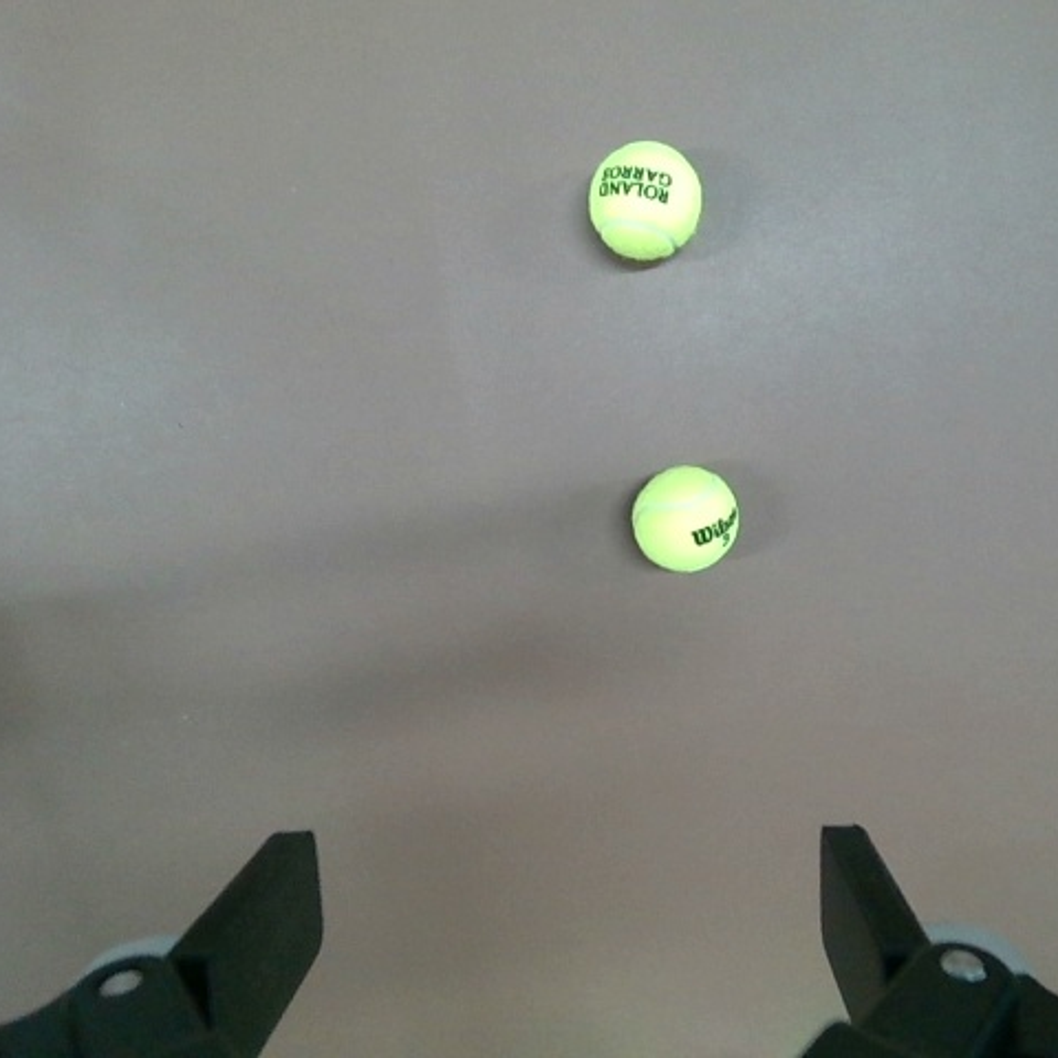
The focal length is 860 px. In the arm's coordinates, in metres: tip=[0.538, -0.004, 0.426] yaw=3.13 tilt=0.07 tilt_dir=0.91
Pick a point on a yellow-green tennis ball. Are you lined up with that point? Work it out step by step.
Yellow-green tennis ball: pixel (644, 199)
Spot straight below the gripper: (629, 520)
Error right in the picture: about 0.012 m
Error up in the picture: about 0.192 m
Picture right, in the arm's axes = (cos(yaw), sin(yaw)) = (cos(3.13), sin(3.13)) = (-1.000, 0.012)
Picture up, in the arm's axes = (-sin(yaw), cos(yaw)) = (-0.012, -1.000)
Move = error right * picture right + error up * picture up = 0.012 * (-1.000, 0.012) + 0.192 * (-0.012, -1.000) = (-0.014, -0.192) m
Goal = tip + move = (0.538, -0.004) + (-0.014, -0.192) = (0.524, -0.196) m
Distance to move = sqrt((-0.014)^2 + (-0.192)^2) = 0.193 m
Lined up (within 0.02 m)? 0.193 >= 0.02, so no
